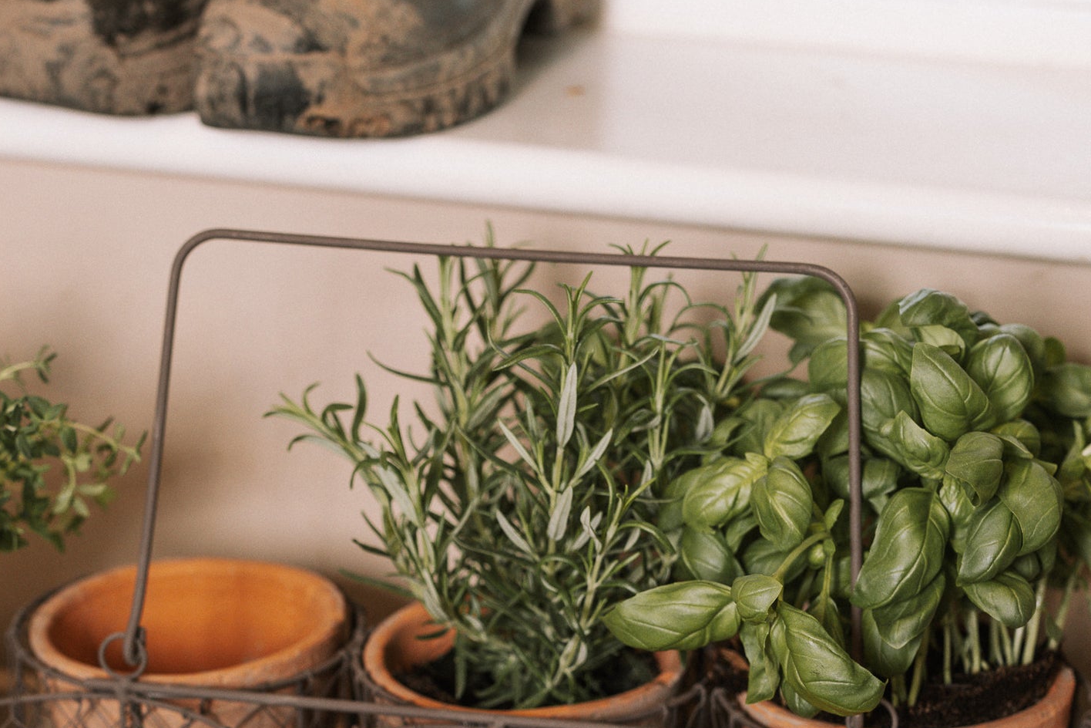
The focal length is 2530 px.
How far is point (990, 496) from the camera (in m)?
0.856
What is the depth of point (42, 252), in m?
1.141
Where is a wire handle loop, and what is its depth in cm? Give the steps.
Location: (454, 251)
Endpoints: (159, 412), (849, 301)
Size in the image = √((849 − 159)² + (412 − 301)²) = 699 px
Real size ≈ 24.8 cm
Distance from the camera = focal length × real size ÷ size in the image = 2530 × 24.8 ÷ 699 = 89.8 cm
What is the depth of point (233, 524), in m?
1.164
